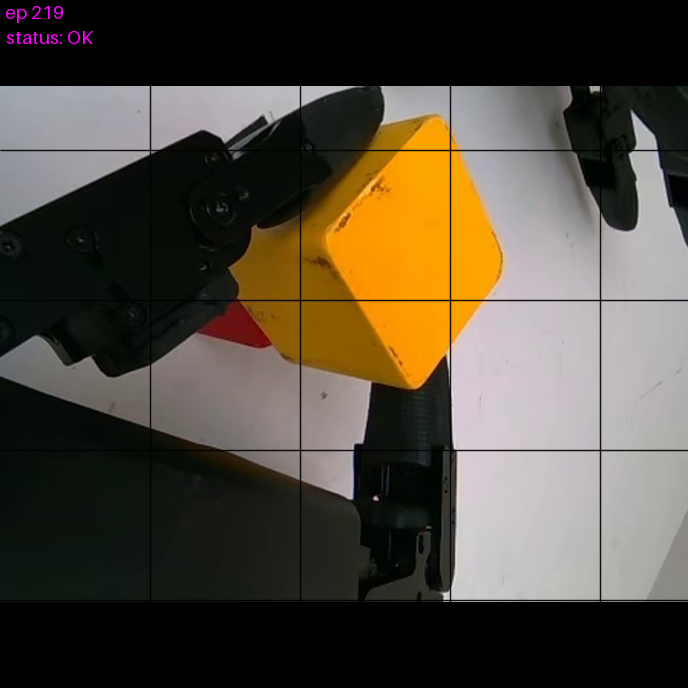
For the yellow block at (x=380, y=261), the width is 6.8 centimetres.
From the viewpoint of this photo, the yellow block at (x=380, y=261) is 12.9 centimetres away.
